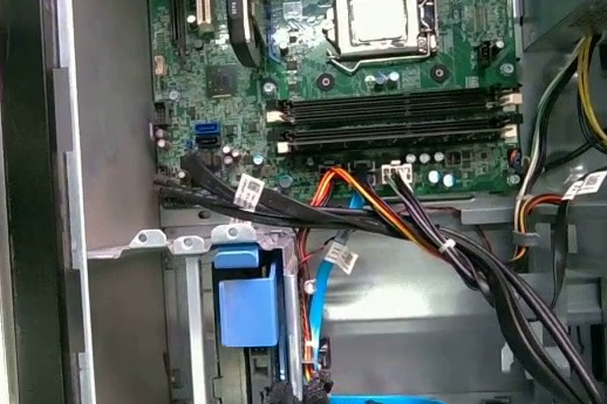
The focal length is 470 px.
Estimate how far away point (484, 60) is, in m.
0.30
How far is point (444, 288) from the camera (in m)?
0.32
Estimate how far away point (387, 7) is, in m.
0.30
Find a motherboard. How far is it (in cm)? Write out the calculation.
Pixel: (311, 52)
Edge pixels: (152, 67), (516, 67)
Apparent size = 516 - 152 = 364 px
True size ≈ 24.2 cm
Depth = focal length · true size / apparent size = 470 · 24.2 / 364 = 31.2 cm
